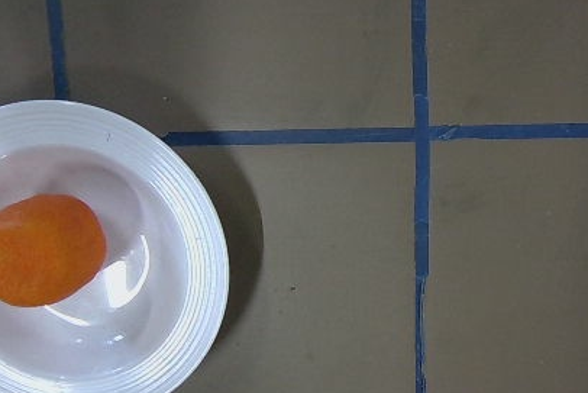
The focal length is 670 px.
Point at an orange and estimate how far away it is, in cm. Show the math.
Position in the image: (39, 250)
Endpoints: (16, 204), (63, 298)
Apparent size = √((63 - 16)² + (298 - 204)²) = 105 px
Physical size ≈ 6.7 cm
Depth = focal length · physical size / apparent size = 670 · 6.7 / 105 = 42.8 cm
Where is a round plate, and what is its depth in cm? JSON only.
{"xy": [94, 356], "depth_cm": 47.9}
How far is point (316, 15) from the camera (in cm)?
45.3
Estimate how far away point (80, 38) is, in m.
0.457
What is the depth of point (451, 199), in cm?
47.4
